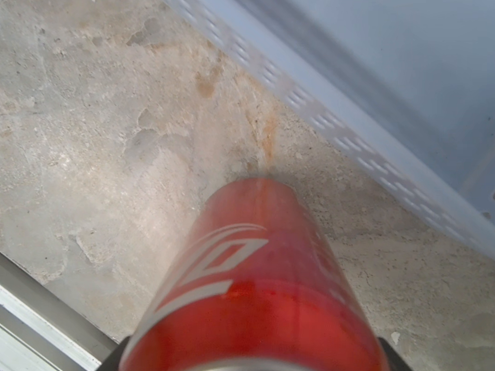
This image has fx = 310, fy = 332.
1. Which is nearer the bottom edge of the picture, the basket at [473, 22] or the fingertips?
the fingertips
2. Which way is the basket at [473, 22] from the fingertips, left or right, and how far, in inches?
right 4.5 inches
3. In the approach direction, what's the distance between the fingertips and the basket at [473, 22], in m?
0.116 metres
